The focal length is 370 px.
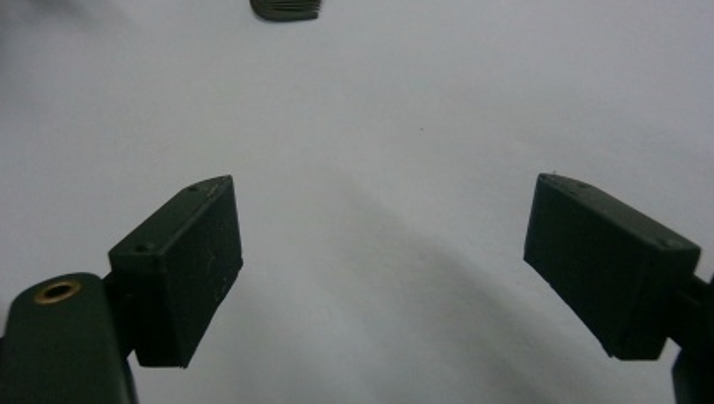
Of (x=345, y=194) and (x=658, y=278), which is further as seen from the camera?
(x=345, y=194)

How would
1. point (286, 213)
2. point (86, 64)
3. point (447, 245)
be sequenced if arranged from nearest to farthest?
point (447, 245) → point (286, 213) → point (86, 64)

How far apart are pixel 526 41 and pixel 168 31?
217 millimetres

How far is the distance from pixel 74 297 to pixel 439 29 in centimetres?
19.4

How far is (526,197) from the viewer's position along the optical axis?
0.466 ft

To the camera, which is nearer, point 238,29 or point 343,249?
point 343,249

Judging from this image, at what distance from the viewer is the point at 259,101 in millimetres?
195

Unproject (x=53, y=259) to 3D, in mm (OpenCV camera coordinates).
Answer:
(-140, 27, 171)

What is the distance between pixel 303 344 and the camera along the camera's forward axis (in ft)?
0.43

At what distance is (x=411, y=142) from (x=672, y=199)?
0.319 feet

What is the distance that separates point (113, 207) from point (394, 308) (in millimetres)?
144

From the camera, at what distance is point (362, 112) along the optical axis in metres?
0.18

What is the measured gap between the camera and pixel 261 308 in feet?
0.46

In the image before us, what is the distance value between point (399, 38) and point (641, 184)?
13.1cm

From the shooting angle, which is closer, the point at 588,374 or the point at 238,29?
the point at 588,374

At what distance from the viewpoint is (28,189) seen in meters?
0.20

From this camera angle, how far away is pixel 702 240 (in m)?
0.12

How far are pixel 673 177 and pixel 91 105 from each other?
291 millimetres

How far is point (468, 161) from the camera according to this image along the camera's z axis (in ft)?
0.51

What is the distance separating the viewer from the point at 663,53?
0.532 ft

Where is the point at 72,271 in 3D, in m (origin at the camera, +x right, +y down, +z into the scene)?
(-0.128, 0.031, 0.166)

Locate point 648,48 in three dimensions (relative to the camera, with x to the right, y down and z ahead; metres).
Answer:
(0.130, -0.068, 0.165)

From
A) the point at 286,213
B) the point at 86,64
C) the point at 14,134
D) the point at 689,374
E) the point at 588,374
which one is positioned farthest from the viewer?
the point at 86,64
